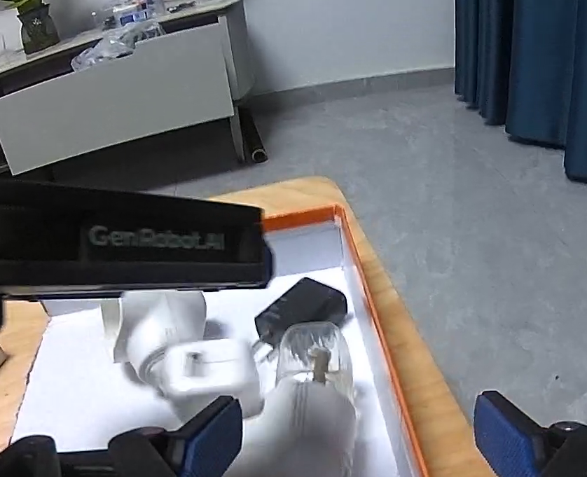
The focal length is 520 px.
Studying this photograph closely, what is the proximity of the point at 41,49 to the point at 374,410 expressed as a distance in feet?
4.642

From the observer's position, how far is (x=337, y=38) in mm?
1662

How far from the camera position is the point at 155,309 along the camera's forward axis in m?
0.276

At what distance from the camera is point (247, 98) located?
175.7 centimetres

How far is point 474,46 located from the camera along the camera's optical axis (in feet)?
4.857

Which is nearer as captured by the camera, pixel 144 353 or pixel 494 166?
pixel 144 353

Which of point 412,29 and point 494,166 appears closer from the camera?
point 494,166

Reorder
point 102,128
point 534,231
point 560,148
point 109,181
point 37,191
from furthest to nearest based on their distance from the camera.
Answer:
1. point 109,181
2. point 560,148
3. point 102,128
4. point 534,231
5. point 37,191

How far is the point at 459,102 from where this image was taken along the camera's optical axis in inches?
65.62

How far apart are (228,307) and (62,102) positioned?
1.033 m

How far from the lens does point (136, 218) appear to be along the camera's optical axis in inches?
3.98

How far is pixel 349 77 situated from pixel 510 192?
0.811 m

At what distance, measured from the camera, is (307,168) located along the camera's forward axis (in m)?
1.383

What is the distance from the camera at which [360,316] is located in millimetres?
294

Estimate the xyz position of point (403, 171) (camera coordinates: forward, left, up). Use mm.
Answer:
(1300, -275, 173)

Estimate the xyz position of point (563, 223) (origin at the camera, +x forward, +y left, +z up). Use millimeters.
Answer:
(1023, -579, 40)

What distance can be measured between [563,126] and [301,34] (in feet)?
2.881

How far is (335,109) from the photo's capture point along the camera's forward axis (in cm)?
170.3

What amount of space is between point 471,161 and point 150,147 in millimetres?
992

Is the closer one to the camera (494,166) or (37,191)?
(37,191)

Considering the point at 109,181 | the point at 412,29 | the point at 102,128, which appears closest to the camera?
the point at 102,128

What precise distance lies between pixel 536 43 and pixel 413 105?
21.15 inches

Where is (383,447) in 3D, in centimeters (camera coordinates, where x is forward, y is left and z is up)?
(23.5, -4.2, -10.1)
